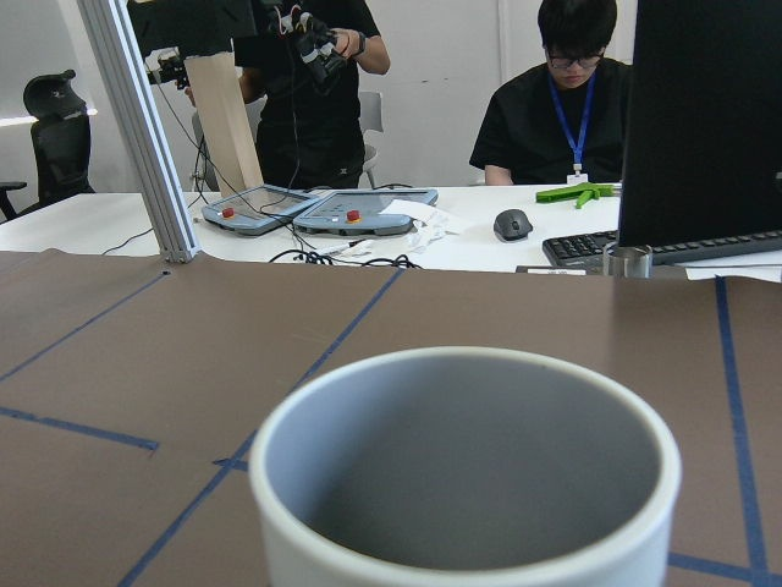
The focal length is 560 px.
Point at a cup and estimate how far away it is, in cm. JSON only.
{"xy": [446, 465], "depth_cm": 15.7}
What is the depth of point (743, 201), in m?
0.667
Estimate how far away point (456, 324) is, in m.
0.653
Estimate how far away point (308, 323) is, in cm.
71.0
